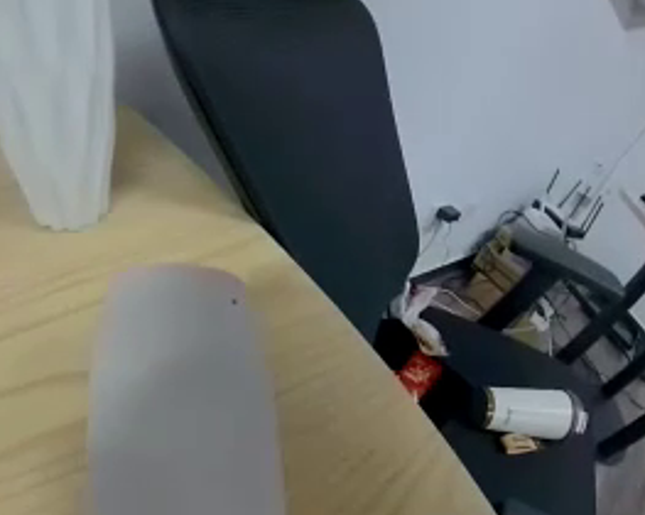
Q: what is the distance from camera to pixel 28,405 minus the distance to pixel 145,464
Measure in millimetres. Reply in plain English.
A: 55 millimetres more distance.
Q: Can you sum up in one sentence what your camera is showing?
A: A tilted view past the edge of a light wooden table shows a dark chair with several items on its seat, including a white cylindrical container, in a room with pale walls.
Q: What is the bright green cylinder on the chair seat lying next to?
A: The cylinder on the seat is white, not green, and a small tan item lies beside it.
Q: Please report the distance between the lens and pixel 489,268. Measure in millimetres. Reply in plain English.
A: Close to 1624 millimetres.
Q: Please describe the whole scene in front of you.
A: A light wood-grain tabletop fills the lower left, with a ribbed white object standing on it and a smooth pale gripper part reaching in from the bottom. Beyond the edge is a dark chair whose seat holds a white cylinder, something red and some other small items. Farther back, near the pale wall, are a box, cables, a device with several antennas and other dark furniture.
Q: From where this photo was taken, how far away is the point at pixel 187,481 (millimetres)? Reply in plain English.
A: Approximately 67 millimetres.
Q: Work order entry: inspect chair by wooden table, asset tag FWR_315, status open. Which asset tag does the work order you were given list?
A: FWR_315
